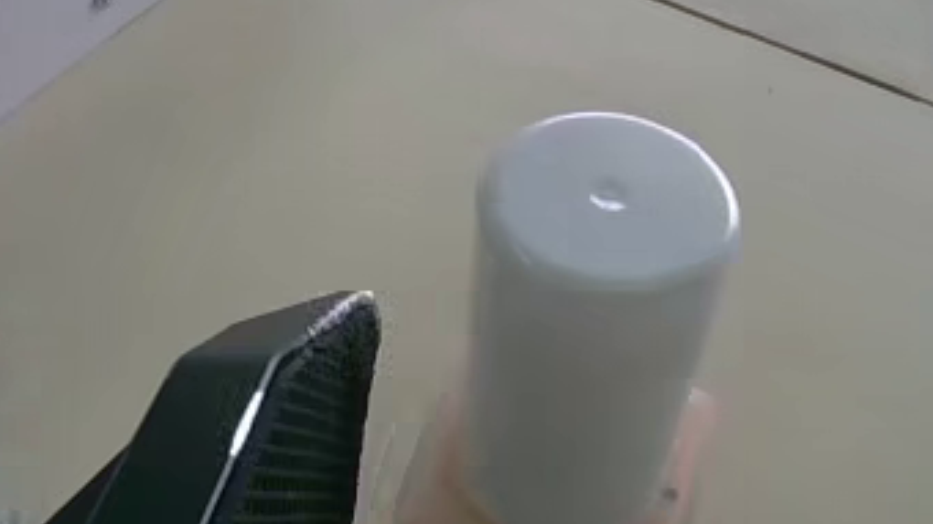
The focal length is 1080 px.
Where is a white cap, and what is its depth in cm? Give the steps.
Pixel: (607, 218)
Opposite edges: (473, 321), (703, 336)
Span in pixels = sqrt((703 - 473)^2 + (336 - 321)^2) = 230 px
Actual span: about 2.2 cm
Distance from the camera = focal length * actual span / span in pixels = 1080 * 2.2 / 230 = 10.3 cm
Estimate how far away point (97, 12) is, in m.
0.257
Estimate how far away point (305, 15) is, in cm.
28.0
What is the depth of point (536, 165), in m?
0.099
